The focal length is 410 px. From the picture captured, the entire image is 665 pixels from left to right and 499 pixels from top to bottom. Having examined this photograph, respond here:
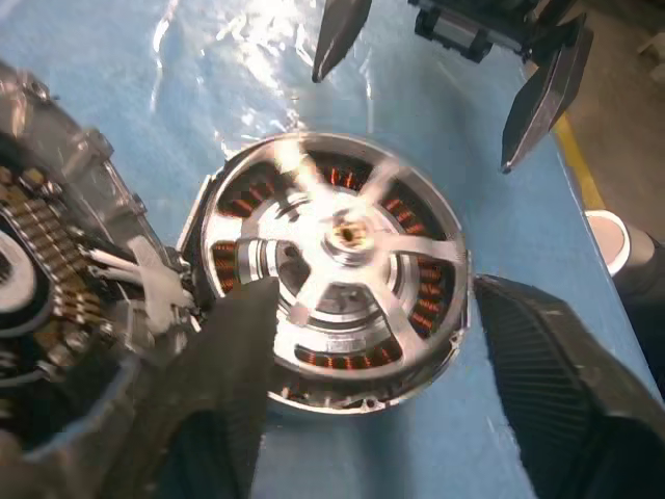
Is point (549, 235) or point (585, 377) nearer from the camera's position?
point (585, 377)

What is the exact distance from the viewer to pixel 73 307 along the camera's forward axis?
0.091m

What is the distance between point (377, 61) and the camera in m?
0.247

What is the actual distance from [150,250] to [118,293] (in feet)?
0.041

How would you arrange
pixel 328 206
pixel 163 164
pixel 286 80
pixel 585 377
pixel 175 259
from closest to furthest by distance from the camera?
pixel 585 377, pixel 175 259, pixel 328 206, pixel 163 164, pixel 286 80

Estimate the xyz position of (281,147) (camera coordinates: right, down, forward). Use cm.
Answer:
(-1.8, -3.8, 14.6)

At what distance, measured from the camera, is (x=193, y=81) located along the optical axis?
0.645 feet

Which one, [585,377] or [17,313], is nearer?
[585,377]

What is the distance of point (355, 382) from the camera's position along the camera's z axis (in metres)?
0.115

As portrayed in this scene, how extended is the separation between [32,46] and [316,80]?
13.8 centimetres

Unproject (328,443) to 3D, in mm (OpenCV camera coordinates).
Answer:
(-1, 64, 139)

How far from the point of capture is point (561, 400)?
0.067 meters

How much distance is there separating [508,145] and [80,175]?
0.137 m

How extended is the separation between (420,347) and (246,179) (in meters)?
0.079

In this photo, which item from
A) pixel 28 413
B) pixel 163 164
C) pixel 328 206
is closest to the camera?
pixel 28 413

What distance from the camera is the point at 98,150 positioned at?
93mm

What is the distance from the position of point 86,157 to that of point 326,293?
7.3cm

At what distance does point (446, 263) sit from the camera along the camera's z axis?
140 millimetres

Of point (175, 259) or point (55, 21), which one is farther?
point (55, 21)

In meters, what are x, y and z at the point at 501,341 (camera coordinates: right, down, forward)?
(0.037, 0.019, 0.090)

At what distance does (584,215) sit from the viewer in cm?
23.5

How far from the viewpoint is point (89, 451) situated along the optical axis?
0.229 feet

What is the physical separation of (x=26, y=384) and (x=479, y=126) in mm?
248
